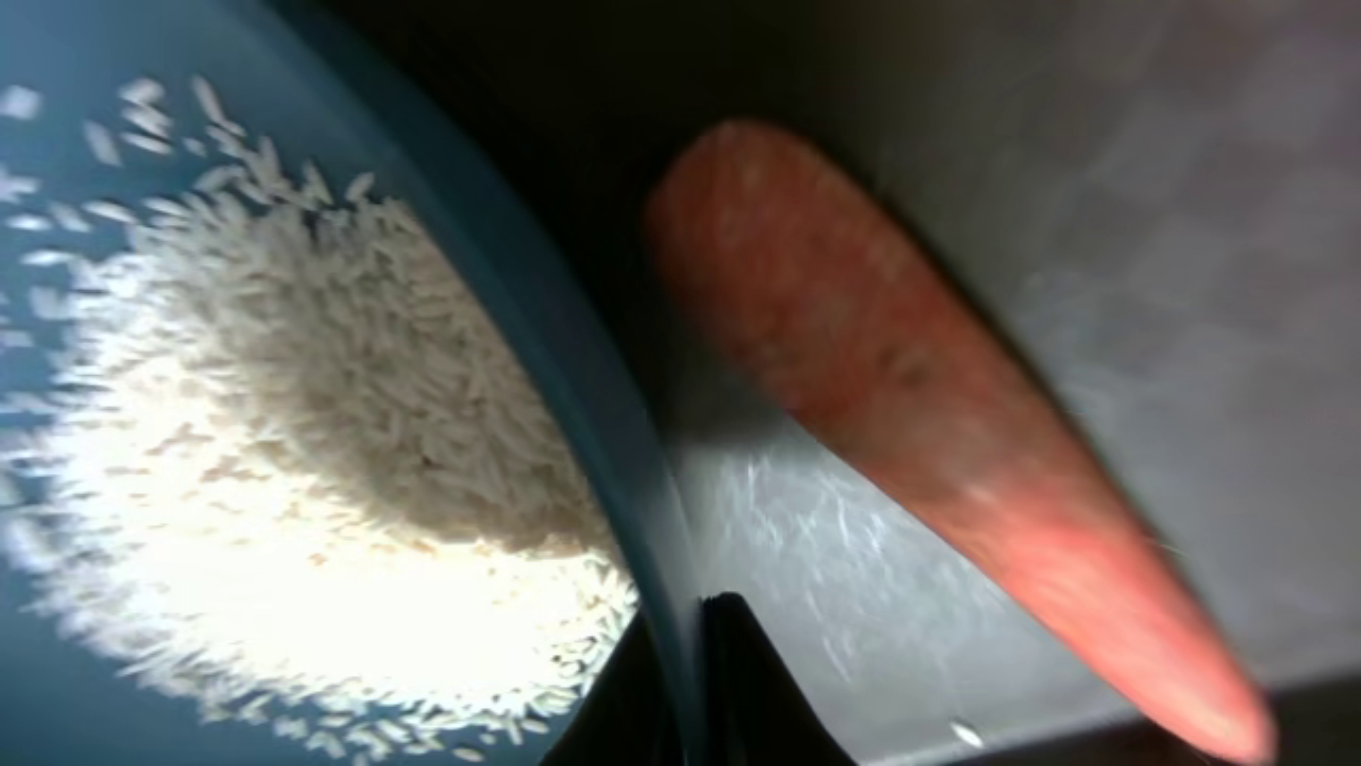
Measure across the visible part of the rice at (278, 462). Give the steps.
Real size ≈ 12.1 cm
Endpoints: (49, 252), (553, 714)
Apparent size = √((553 - 49)² + (714 - 252)²) = 684 px
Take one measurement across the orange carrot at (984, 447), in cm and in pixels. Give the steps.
Real size ≈ 2.6 cm
Endpoints: (917, 515), (1039, 393)
Apparent size = √((1039 - 917)² + (515 - 393)²) = 173 px
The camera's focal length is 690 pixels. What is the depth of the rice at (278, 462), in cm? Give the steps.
Depth = focal length · real size / apparent size = 690 · 12.1 / 684 = 12.2 cm
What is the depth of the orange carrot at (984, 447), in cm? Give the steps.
Depth = focal length · real size / apparent size = 690 · 2.6 / 173 = 10.4 cm
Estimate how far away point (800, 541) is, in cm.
12.7
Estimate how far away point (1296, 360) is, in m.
0.106
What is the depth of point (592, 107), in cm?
10.6
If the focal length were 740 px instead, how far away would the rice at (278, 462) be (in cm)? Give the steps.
Depth = focal length · real size / apparent size = 740 · 12.1 / 684 = 13.1 cm
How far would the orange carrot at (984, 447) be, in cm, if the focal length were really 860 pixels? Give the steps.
Depth = focal length · real size / apparent size = 860 · 2.6 / 173 = 12.9 cm
